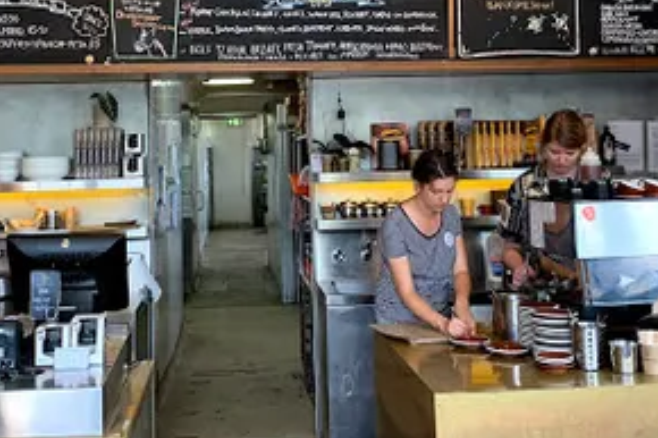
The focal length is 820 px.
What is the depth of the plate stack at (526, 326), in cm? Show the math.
Edge pixels: (527, 304), (522, 346)
Physical size ≈ 14.0 cm
Size in pixels = √((527 - 522)² + (346 - 304)²) = 42 px
Depth = focal length × physical size / size in pixels = 820 × 14.0 / 42 = 273.3 cm
